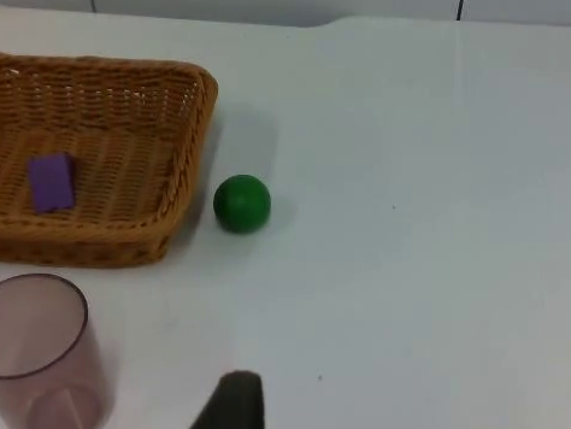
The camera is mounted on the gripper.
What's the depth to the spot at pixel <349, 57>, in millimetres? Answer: 750
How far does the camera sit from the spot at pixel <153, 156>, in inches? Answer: 24.6
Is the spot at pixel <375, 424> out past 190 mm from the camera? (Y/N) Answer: Y.
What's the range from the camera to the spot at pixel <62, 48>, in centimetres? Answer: 76.2
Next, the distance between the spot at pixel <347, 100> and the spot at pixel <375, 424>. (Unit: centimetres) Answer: 34.0
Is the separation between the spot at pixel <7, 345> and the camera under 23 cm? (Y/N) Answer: N.
